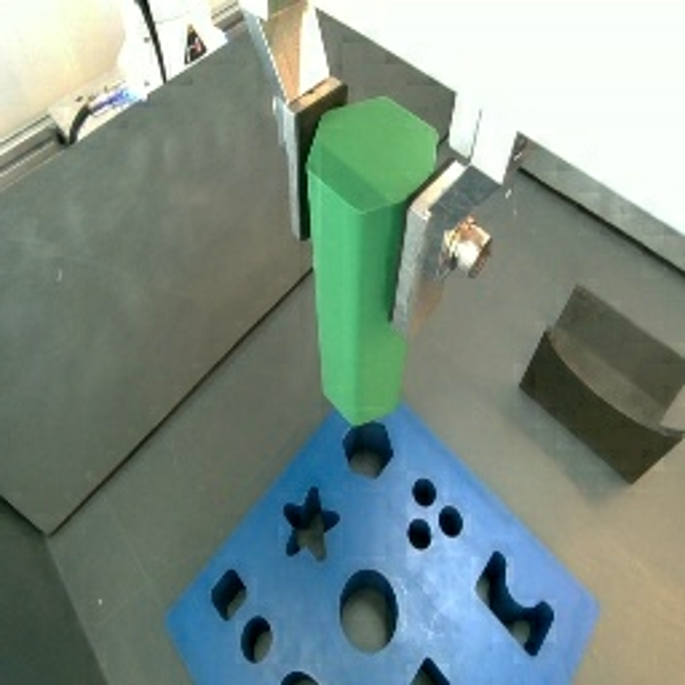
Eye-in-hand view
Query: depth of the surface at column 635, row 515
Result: 0.375m.
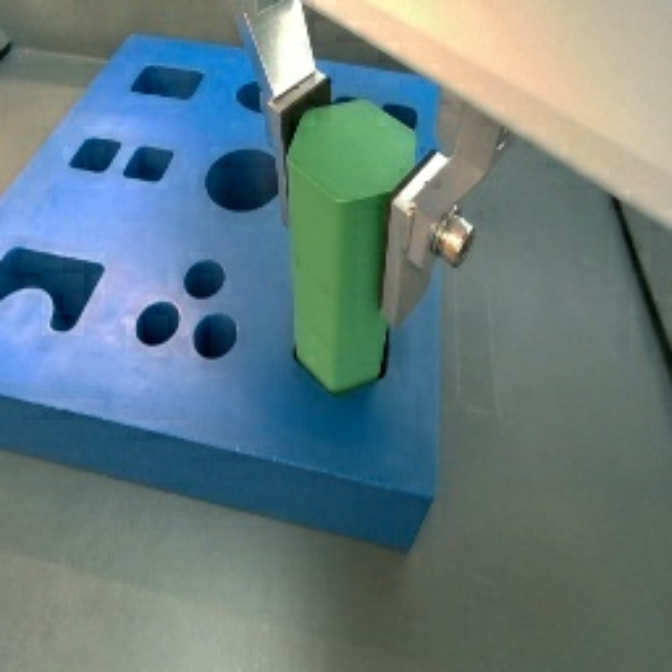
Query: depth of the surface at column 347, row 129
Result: 0.123m.
